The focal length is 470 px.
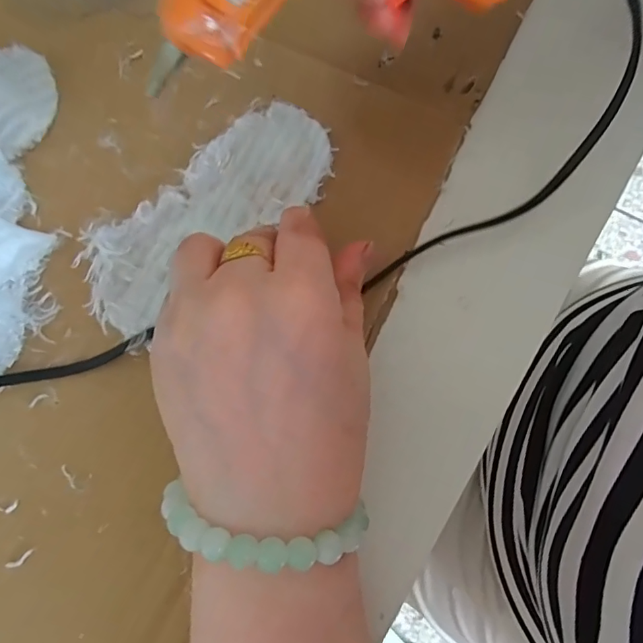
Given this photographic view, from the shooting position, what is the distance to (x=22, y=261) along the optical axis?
22.5 centimetres

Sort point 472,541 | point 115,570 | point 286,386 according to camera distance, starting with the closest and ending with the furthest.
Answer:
point 286,386, point 115,570, point 472,541

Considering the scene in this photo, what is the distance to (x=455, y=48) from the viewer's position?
0.832 feet

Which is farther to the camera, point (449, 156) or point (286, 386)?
point (449, 156)

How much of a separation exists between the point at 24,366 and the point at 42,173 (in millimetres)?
102

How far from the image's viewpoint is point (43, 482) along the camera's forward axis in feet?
0.691

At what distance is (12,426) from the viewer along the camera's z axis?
0.217 m

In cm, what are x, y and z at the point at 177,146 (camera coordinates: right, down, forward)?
(-7.5, -9.1, 24.6)

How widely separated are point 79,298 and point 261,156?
113 mm

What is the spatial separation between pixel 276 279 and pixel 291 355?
0.025m

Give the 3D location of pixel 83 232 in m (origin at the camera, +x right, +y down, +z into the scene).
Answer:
(-0.112, -0.042, 0.221)

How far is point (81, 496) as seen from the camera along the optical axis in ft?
0.683

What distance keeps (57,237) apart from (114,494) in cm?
12.6

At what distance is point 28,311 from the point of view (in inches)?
8.89

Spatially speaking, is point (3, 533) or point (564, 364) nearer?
point (3, 533)

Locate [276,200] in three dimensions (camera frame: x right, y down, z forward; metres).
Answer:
(-0.022, -0.061, 0.236)

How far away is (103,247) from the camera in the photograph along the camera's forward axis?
0.729ft

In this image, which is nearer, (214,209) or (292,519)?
(292,519)

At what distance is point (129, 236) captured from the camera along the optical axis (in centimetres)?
22.6

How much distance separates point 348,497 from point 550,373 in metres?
0.191

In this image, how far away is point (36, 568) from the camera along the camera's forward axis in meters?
0.202

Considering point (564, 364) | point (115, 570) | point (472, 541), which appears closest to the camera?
point (115, 570)

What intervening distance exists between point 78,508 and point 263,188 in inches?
6.71
